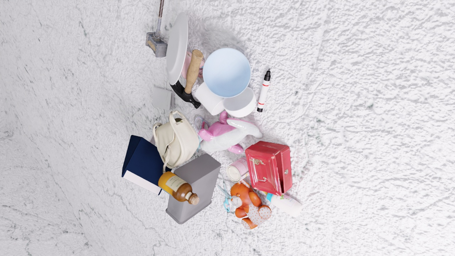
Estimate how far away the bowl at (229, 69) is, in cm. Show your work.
Opposite edges: (226, 47), (226, 98)
True span across the line of sight: about 15.6 cm
Apparent span = 98 - 47 = 51 px
Focal length: about 330 px
Depth = focal length * true span / apparent span = 330 * 15.6 / 51 = 100.9 cm
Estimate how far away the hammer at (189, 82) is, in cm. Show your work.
Opposite edges: (195, 49), (196, 108)
True span across the line of sight: about 19.8 cm
Apparent span = sqrt((196 - 195)^2 + (108 - 49)^2) = 59 px
Depth = focal length * true span / apparent span = 330 * 19.8 / 59 = 110.7 cm
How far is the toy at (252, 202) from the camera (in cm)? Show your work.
Opposite edges: (232, 185), (261, 223)
True span across the line of sight: about 17.2 cm
Apparent span = sqrt((261 - 232)^2 + (223 - 185)^2) = 48 px
Depth = focal length * true span / apparent span = 330 * 17.2 / 48 = 118.2 cm
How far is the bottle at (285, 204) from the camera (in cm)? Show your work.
Opposite edges: (263, 191), (300, 212)
True span across the line of sight: about 14.1 cm
Apparent span = sqrt((300 - 263)^2 + (212 - 191)^2) = 43 px
Depth = focal length * true span / apparent span = 330 * 14.1 / 43 = 108.2 cm
